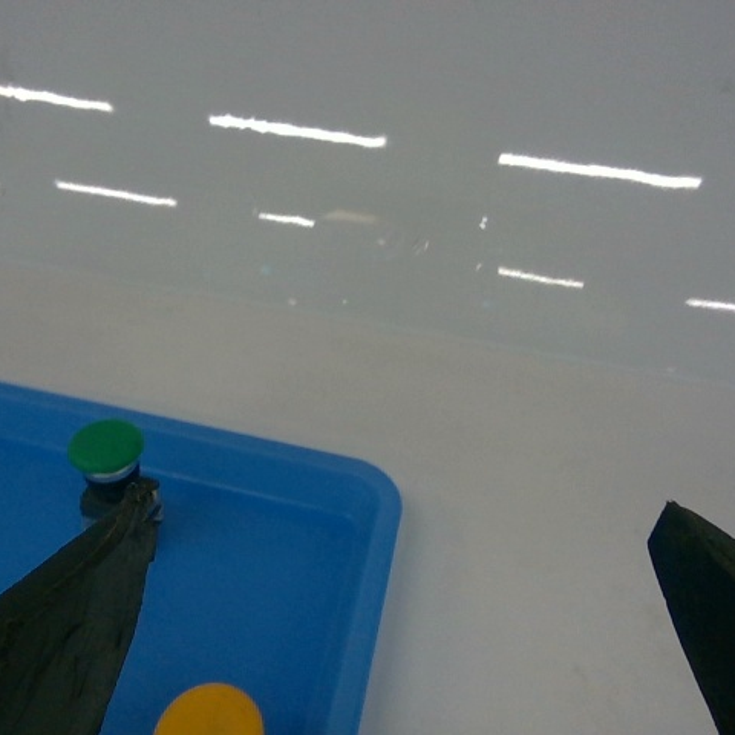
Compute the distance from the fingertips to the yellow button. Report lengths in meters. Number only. 0.167
